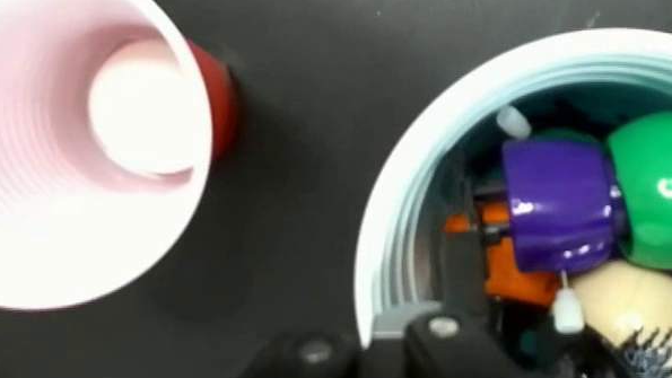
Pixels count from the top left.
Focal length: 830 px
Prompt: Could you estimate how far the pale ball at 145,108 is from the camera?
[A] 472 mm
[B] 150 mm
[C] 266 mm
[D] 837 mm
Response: C

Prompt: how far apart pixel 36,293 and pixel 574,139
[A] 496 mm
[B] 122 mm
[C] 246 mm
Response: B

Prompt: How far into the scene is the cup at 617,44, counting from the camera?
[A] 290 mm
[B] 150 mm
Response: B

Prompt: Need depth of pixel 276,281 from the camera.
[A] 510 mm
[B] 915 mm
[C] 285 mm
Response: C

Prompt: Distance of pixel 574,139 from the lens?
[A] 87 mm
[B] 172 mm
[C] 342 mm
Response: B

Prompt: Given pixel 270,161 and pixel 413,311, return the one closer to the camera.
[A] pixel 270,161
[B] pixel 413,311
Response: B

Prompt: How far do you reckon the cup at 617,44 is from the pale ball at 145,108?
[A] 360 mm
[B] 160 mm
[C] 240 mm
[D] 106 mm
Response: B

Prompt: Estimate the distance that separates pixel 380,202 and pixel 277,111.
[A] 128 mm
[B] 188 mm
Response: A

